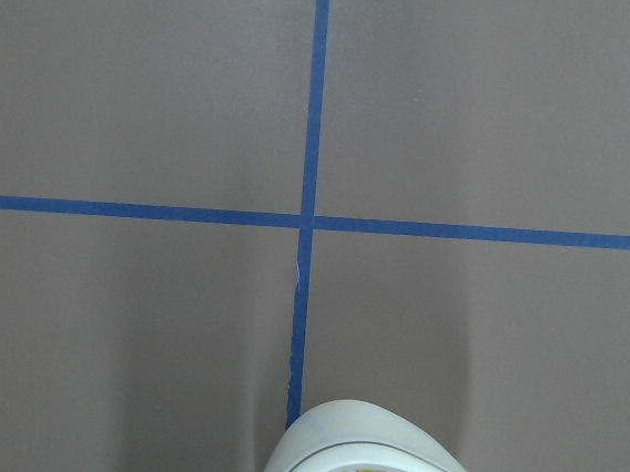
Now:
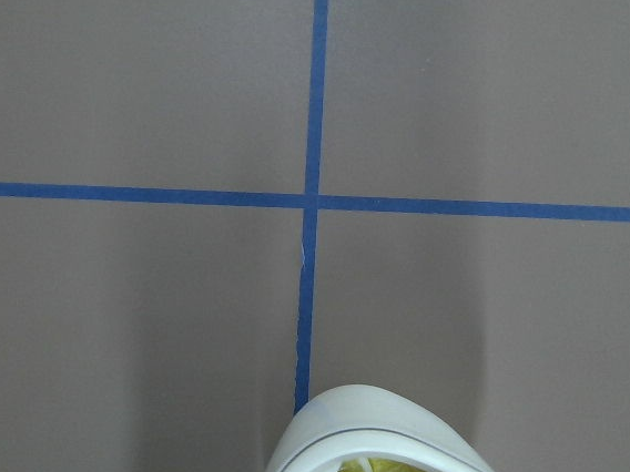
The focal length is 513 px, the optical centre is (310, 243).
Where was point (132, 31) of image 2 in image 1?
[138, 53]
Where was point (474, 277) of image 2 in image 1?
[460, 298]
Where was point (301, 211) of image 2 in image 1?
[296, 230]
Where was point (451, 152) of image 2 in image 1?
[441, 178]
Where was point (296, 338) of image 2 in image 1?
[290, 353]
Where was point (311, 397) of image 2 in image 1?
[303, 411]
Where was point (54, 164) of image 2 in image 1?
[58, 179]
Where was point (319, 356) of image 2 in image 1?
[312, 371]
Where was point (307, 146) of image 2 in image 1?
[304, 169]
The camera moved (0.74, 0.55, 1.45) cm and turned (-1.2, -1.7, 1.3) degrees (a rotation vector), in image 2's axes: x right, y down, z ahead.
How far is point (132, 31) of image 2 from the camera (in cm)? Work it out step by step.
In image 1: (138, 53)
Lens distortion: small
Without the rotation = (138, 53) rotated by (1.2, 1.7, -1.3) degrees = (149, 46)
Disparity in x = 149 − 132 = 17 px
Pixels from centre = 149 − 310 = -161 px
Depth = (focal length × move right − pixels from centre × move ahead) ÷ disparity = (513 × 0.74 − (-161) × 1.45) ÷ 17 = (379.62 − (-233.45)) ÷ 17 = 613.07 ÷ 17 = 36.1 cm
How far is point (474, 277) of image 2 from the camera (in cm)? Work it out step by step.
In image 1: (460, 298)
Lens distortion: small
Without the rotation = (460, 298) rotated by (1.2, 1.7, -1.3) degrees = (477, 284)
Disparity in y = 284 − 277 = 7 px, too small to triangulate
Depth ≈ 35.5 cm
